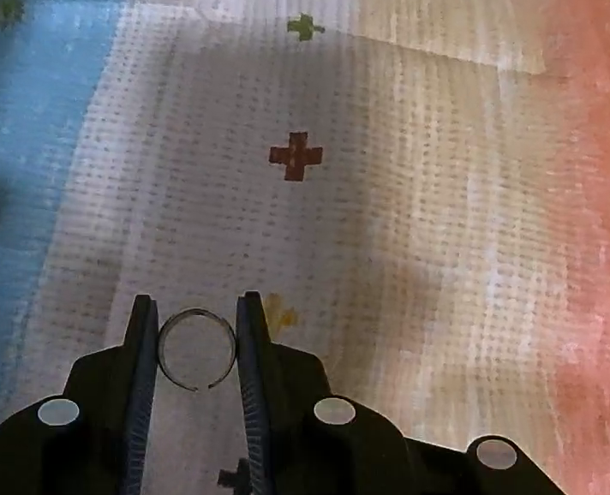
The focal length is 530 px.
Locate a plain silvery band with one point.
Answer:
(196,348)

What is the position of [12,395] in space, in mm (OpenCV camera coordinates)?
(-99, 55, 159)

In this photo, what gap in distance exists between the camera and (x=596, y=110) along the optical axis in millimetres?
218

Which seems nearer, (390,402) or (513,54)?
(390,402)

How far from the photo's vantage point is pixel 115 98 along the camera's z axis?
0.193 metres

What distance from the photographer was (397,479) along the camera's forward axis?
0.070 meters

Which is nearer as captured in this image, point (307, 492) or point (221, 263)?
point (307, 492)

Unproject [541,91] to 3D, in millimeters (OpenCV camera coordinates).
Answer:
(110, -66, 216)

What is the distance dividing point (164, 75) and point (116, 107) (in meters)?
0.023

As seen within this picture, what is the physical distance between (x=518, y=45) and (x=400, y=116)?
0.261 ft

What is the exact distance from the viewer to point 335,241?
0.185 metres

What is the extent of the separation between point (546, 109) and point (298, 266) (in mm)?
133

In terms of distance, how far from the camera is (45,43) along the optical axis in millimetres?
199

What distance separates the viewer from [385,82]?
0.205 m

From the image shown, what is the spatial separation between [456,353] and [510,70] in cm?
12.6

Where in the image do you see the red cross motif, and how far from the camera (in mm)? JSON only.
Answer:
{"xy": [295, 158], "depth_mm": 193}

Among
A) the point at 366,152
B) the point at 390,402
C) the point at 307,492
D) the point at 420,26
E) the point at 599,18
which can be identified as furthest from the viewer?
the point at 599,18

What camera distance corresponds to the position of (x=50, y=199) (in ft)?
0.591

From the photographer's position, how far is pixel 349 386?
0.564 feet

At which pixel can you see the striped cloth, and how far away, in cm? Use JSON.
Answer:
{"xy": [379, 57], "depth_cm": 20.8}
